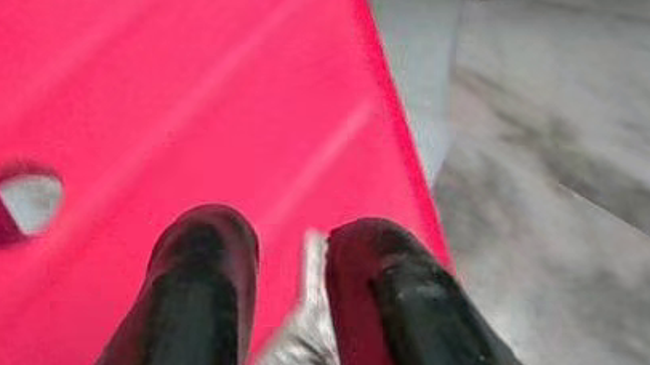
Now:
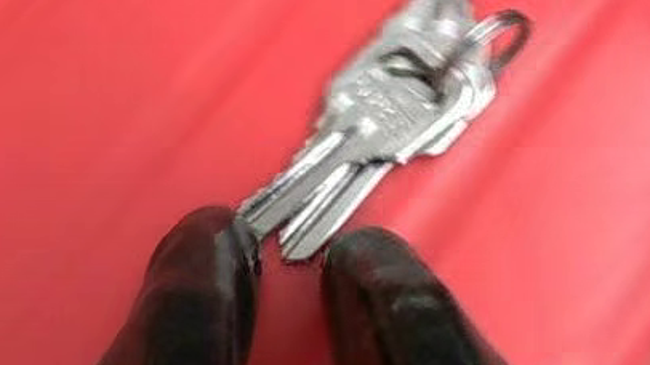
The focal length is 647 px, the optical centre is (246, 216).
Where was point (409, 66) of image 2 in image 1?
[305, 356]
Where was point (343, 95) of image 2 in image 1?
out of view
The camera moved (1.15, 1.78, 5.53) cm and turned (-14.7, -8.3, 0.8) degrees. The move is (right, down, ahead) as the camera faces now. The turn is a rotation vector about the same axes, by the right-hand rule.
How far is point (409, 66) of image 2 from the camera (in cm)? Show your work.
Match in image 1: (305, 356)
Lens distortion: small
With the camera's turn undone = (305, 356) rotated by (14.7, 8.3, -0.8) degrees = (400, 187)
Disparity in y = 187 - 66 = 121 px
Pixels from centre = 187 - 216 = -29 px
Depth = (focal length × move down - pixels from centre × move ahead) / disparity = (647 × 1.78 - (-29) × 5.53) / 121 = (1151.66 - (-160.37)) / 121 = 1312.03 / 121 = 10.8 cm
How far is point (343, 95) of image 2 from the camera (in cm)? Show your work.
Match in image 1: out of view, so can't triangulate
Estimated depth ≈ 10.8 cm
